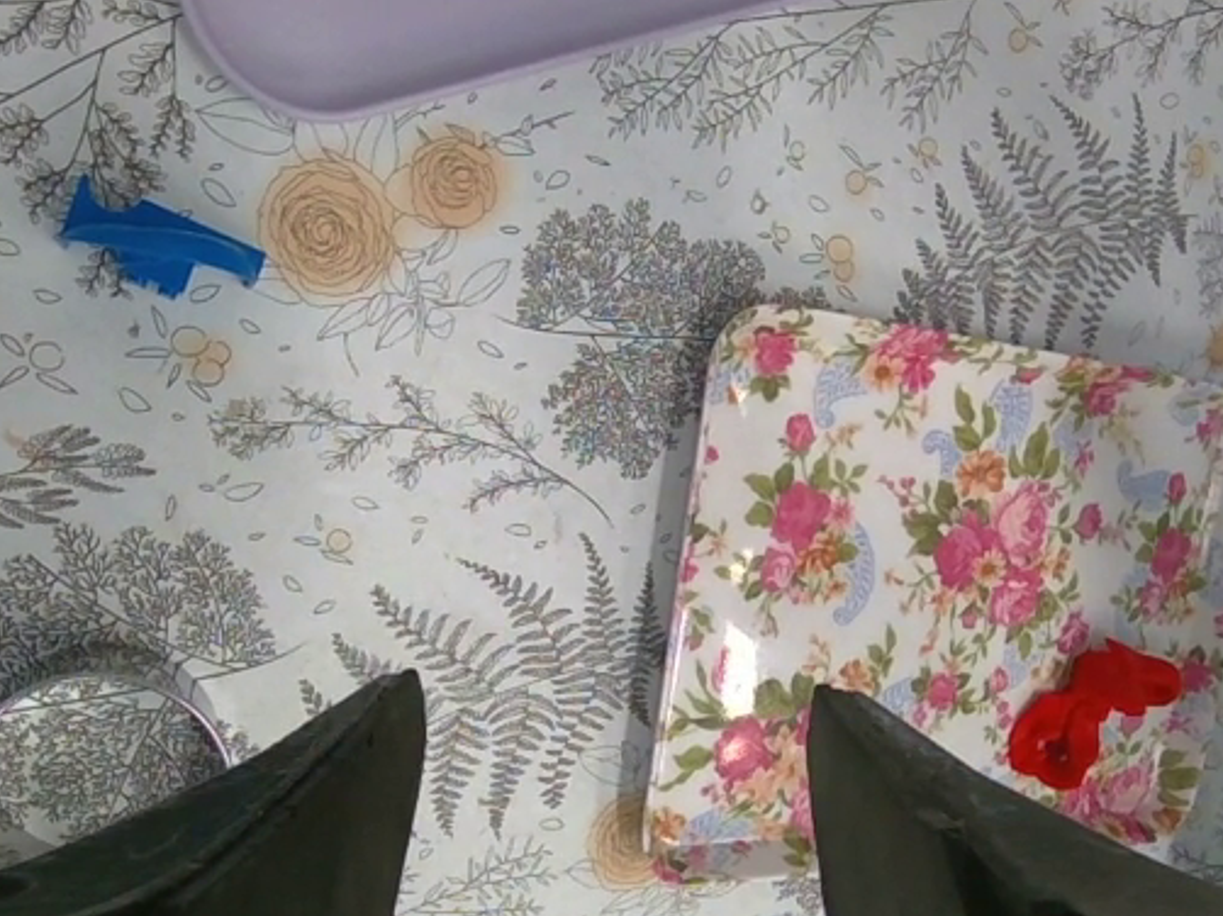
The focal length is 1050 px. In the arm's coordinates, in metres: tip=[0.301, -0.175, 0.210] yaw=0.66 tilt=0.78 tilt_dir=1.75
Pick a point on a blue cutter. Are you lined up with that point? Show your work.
Blue cutter: at (162, 237)
Where the gripper would land if lowered vertically: (352, 519)
Offset right in the picture: about -0.050 m
Offset up in the picture: about 0.079 m
Picture right, in the arm's axes = (cos(yaw), sin(yaw)) = (cos(0.66), sin(0.66)) = (0.790, 0.613)
Picture up, in the arm's axes = (-sin(yaw), cos(yaw)) = (-0.613, 0.790)
Move = offset right * picture right + offset up * picture up = -0.050 * (0.790, 0.613) + 0.079 * (-0.613, 0.790) = (-0.088, 0.032) m
New position = tip + move = (0.301, -0.175) + (-0.088, 0.032) = (0.213, -0.143) m
Length of the move = sqrt((-0.088)^2 + 0.032^2) = 0.094 m
Lined up (within 0.02 m)? 0.094 >= 0.02, so no
